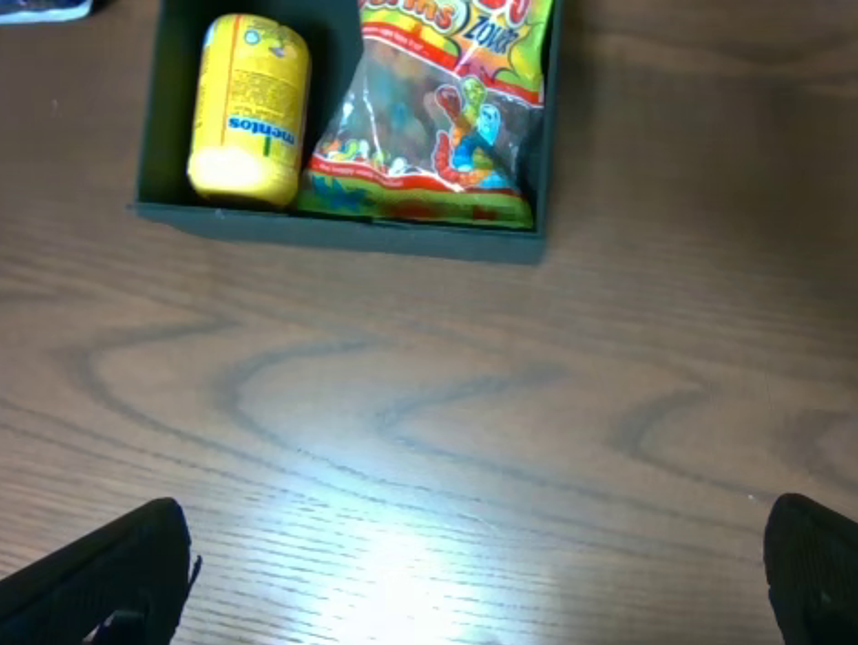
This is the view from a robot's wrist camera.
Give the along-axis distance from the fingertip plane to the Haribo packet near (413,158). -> ~9.8 inches
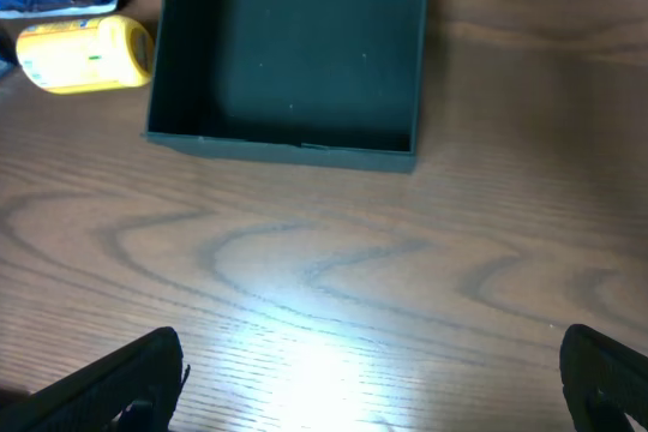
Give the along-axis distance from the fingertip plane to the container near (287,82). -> ~11.8 inches
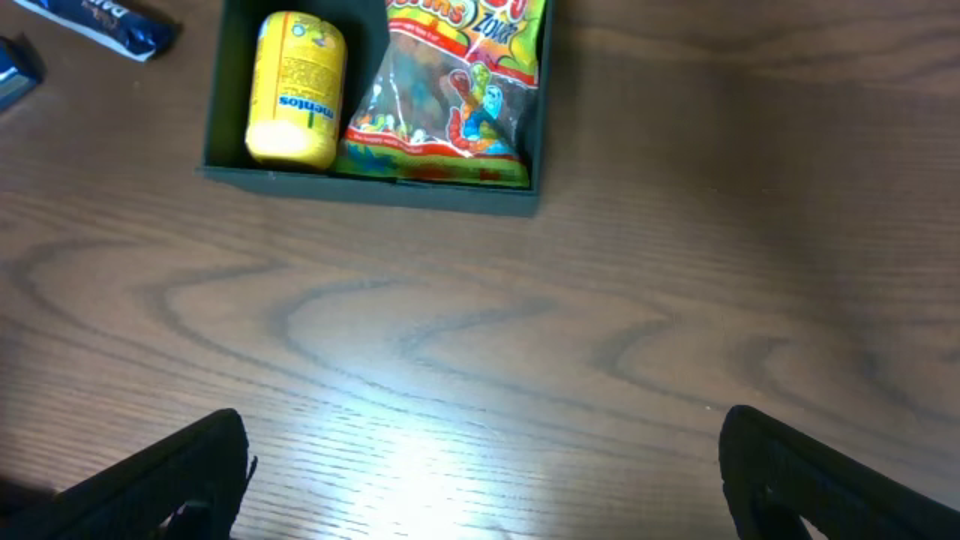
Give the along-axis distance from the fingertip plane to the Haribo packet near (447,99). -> ~10.3 inches
